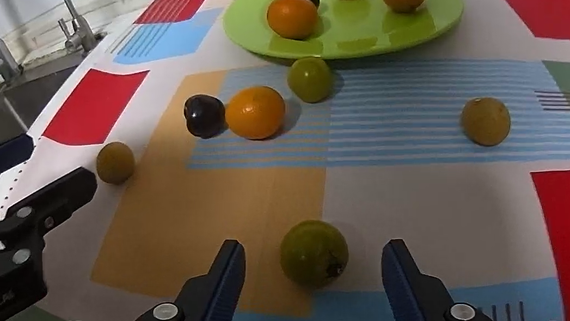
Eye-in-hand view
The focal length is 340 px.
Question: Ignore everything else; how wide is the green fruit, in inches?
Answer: 1.1 in.

